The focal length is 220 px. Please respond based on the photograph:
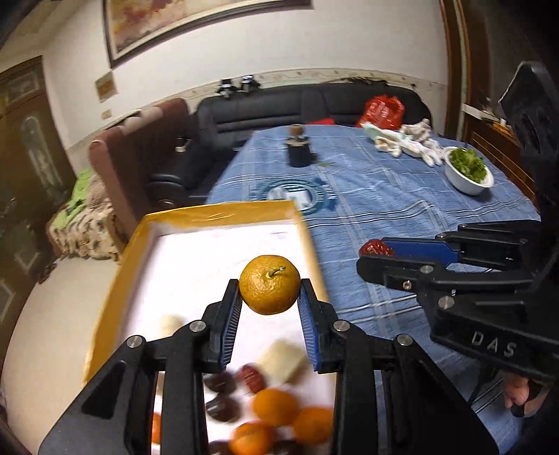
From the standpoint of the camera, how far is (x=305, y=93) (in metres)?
1.28

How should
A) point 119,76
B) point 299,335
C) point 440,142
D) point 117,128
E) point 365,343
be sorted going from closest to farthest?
point 365,343, point 299,335, point 440,142, point 117,128, point 119,76

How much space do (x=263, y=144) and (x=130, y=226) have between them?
1.08 meters

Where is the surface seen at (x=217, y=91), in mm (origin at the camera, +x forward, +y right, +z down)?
(1425, -407, -1098)

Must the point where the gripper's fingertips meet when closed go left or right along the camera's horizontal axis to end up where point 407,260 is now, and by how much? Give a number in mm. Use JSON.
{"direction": "right", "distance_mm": 73}

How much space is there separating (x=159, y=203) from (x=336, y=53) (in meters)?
1.72

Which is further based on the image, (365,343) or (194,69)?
(194,69)

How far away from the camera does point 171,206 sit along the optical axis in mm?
1262

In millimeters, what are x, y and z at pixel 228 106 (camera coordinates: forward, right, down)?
(1363, -288, -899)

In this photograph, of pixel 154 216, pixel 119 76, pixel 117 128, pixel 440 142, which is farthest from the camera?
pixel 119 76

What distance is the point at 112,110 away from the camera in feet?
5.20

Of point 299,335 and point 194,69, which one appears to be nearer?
point 299,335

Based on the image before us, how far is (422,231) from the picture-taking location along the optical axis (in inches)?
10.75

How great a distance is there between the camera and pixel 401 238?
123mm

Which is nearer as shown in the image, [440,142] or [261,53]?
[440,142]

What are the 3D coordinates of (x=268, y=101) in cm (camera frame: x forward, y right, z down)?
(132.3, -0.1, -90.4)

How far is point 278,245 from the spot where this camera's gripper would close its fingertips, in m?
0.16

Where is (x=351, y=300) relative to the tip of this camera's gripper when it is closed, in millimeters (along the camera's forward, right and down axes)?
(86, 92, 42)

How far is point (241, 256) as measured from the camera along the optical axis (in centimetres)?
27.8

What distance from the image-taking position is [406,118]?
3.833 ft

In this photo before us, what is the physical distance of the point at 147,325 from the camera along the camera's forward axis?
0.657ft

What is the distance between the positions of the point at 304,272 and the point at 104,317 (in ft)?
0.77

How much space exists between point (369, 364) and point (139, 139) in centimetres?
142.7

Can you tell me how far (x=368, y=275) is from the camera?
0.393ft

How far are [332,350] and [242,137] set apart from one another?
1.53 m

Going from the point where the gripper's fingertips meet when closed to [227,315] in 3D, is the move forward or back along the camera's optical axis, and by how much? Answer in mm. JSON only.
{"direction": "back", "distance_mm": 43}

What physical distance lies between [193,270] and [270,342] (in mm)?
137
